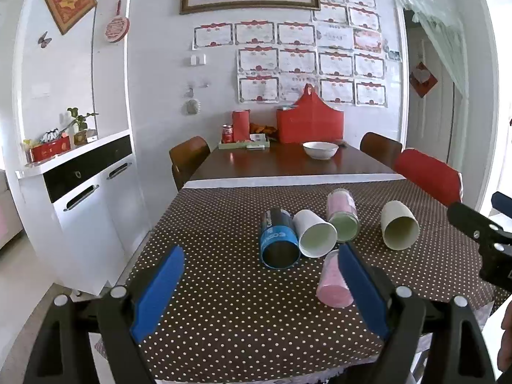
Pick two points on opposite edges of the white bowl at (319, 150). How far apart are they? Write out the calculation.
Real size ≈ 14.9 cm
Endpoints: (304, 150), (336, 150)
Size in the image = 336 - 304 = 32 px
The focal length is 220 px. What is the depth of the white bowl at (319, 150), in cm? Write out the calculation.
Depth = focal length × real size / size in the image = 220 × 14.9 / 32 = 102.4 cm
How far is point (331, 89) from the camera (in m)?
1.419
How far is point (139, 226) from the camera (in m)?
1.569
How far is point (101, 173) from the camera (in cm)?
112.2
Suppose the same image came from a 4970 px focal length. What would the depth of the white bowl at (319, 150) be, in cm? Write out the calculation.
Depth = focal length × real size / size in the image = 4970 × 14.9 / 32 = 2314.2 cm
